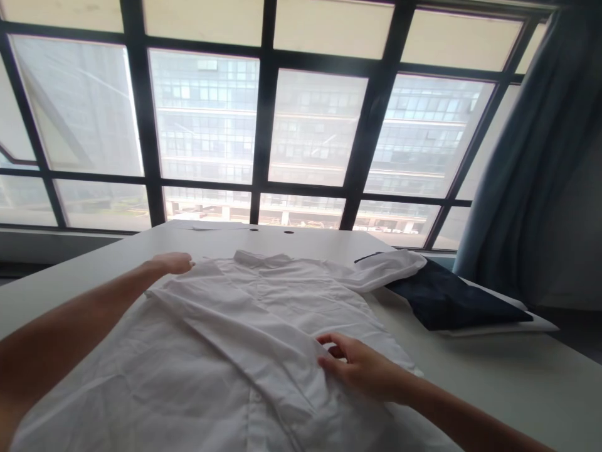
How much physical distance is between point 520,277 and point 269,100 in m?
2.749

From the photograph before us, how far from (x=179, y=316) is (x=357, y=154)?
174.4 cm

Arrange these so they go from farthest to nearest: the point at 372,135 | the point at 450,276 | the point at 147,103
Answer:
the point at 372,135
the point at 147,103
the point at 450,276

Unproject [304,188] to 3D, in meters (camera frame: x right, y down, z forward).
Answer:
(0.024, -0.408, 1.661)

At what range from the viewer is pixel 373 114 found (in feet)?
5.141

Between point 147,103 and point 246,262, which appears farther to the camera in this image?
point 147,103

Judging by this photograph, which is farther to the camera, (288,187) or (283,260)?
(288,187)

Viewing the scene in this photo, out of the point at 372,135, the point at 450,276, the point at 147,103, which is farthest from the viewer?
the point at 372,135

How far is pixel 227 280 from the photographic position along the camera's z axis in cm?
52.2

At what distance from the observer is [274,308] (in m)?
0.429

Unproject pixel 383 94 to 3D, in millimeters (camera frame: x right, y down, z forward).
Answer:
(600, -1282, 1572)

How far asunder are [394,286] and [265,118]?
1.612 meters

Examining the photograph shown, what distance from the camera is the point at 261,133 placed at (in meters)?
1.448

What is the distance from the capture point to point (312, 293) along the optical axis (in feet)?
1.705

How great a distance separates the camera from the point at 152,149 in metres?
1.369

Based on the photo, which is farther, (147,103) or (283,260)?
(147,103)

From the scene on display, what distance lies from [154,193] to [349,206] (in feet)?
5.356

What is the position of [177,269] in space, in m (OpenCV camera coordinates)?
(-0.256, 0.119, 0.387)

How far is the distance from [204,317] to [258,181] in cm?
140.4

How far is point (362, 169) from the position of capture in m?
1.682

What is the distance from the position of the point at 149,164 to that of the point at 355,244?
1631 millimetres

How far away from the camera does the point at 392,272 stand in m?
0.569

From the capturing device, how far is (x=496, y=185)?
171.3 centimetres
